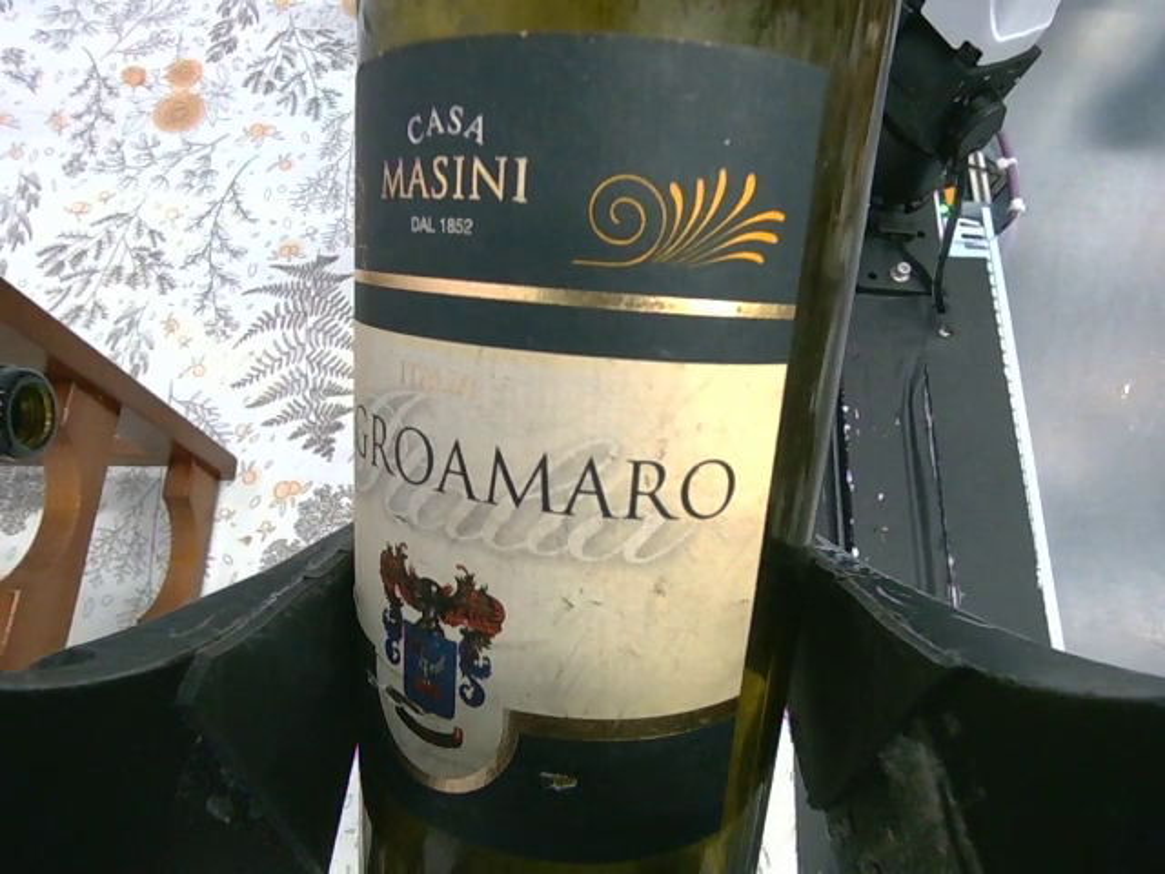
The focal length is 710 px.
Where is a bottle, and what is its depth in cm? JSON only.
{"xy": [612, 192], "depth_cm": 7.4}
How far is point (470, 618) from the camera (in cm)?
8.9
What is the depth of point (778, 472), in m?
0.091
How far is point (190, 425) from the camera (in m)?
0.399
